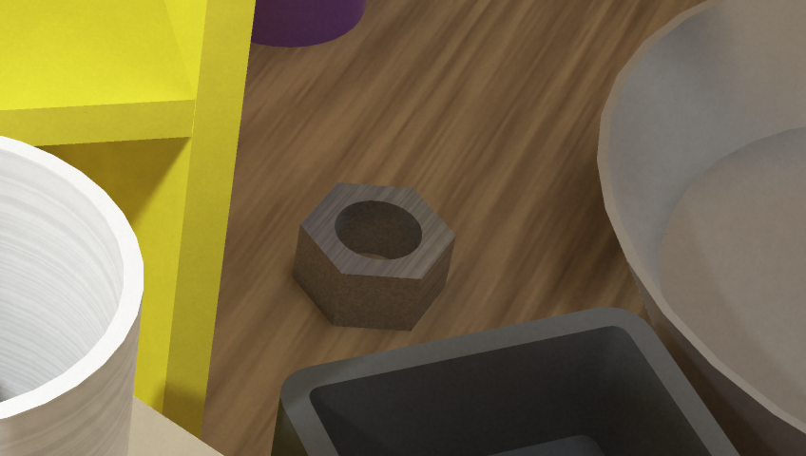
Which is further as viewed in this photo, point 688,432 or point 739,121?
point 739,121

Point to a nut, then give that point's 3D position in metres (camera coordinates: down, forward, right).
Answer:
[368,280], at (0.015, 0.627, -0.010)

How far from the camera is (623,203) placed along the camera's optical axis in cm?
64.2

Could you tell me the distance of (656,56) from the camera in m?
0.686

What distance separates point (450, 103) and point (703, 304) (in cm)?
11.3

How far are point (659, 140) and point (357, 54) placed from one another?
0.108m

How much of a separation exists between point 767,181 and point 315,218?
0.508 ft

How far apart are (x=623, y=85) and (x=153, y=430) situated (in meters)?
0.272

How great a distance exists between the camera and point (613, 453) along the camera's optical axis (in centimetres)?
60.7

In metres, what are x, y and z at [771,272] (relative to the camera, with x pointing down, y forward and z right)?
(0.013, 0.677, 0.110)

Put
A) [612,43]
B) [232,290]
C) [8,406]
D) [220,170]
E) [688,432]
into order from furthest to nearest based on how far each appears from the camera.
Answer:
[612,43]
[232,290]
[688,432]
[220,170]
[8,406]

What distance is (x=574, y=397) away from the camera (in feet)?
1.980

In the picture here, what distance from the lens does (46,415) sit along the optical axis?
324mm

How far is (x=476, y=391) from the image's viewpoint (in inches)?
23.01

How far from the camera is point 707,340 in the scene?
0.650 m

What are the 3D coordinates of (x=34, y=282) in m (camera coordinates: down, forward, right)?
(0.009, 0.377, -0.061)

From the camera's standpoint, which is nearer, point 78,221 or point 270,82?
point 78,221

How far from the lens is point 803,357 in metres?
0.651
